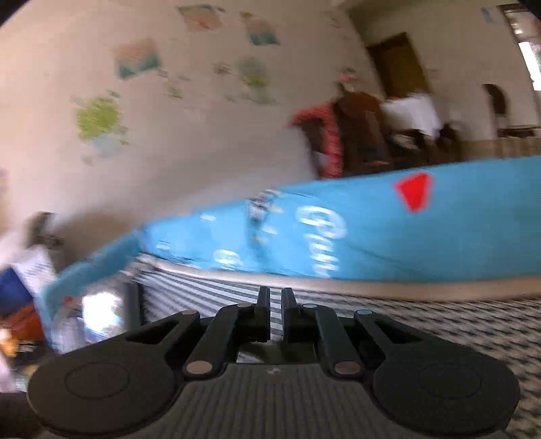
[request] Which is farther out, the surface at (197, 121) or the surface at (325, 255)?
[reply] The surface at (197, 121).
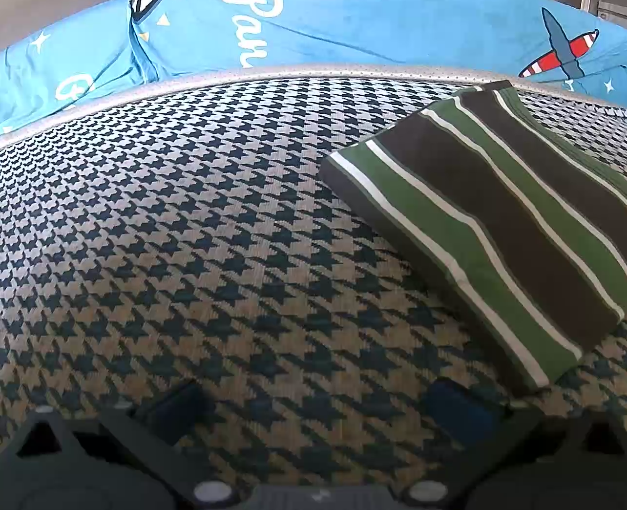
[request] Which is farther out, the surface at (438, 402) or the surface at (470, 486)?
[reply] The surface at (438, 402).
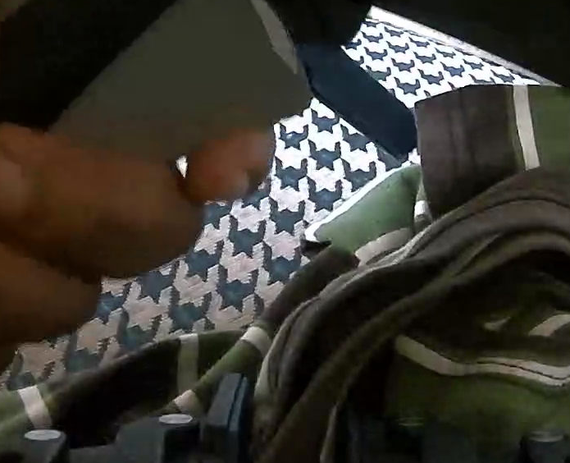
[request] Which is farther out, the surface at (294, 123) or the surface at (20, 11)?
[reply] The surface at (294, 123).
